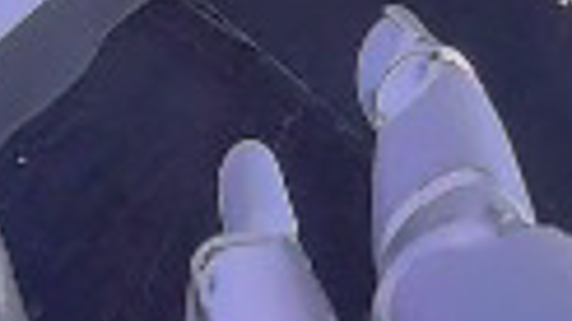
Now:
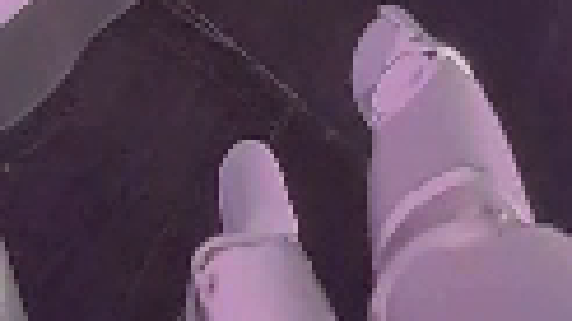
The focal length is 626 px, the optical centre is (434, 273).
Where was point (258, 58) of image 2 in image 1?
[270, 52]
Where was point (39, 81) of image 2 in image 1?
[59, 73]
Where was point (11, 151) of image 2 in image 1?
[30, 142]
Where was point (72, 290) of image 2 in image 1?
[84, 283]
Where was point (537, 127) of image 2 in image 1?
[547, 122]
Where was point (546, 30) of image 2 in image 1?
[556, 25]
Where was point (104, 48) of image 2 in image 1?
[118, 43]
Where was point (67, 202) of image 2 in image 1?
[81, 195]
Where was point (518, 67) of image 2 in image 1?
[528, 62]
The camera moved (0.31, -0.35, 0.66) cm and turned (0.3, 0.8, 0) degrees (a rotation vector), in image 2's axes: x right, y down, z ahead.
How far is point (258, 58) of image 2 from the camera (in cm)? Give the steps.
Match in image 1: (270, 52)
Lens distortion: too large to triangulate
Depth by eye ≈ 94.8 cm
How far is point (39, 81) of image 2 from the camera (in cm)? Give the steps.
Match in image 1: (59, 73)
Lens distortion: too large to triangulate
Depth by eye ≈ 31.0 cm
